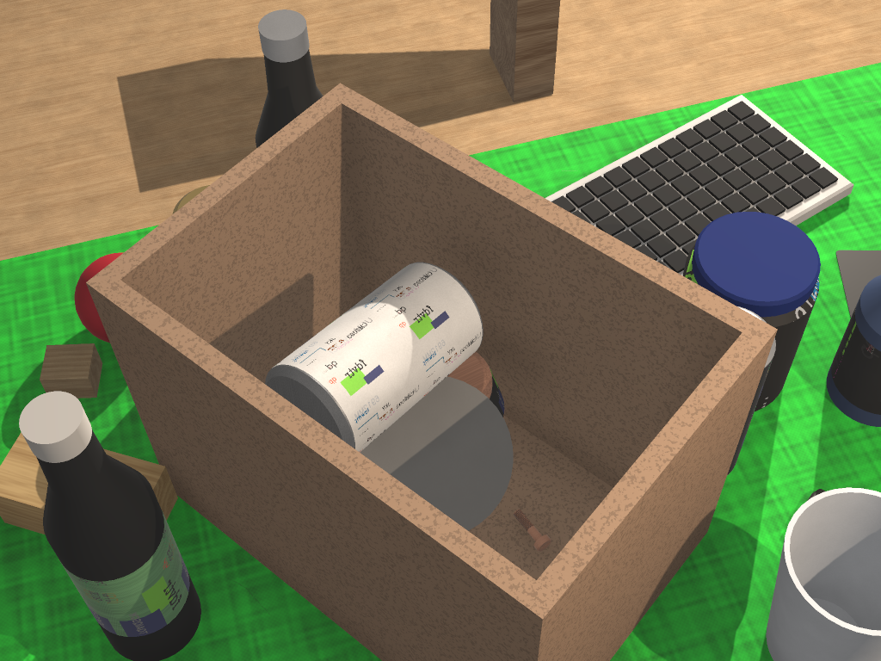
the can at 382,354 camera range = 643 millimetres.
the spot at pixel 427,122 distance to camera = 2316 millimetres.
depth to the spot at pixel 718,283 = 741 millimetres.
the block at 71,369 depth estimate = 834 millimetres.
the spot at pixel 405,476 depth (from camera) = 702 millimetres.
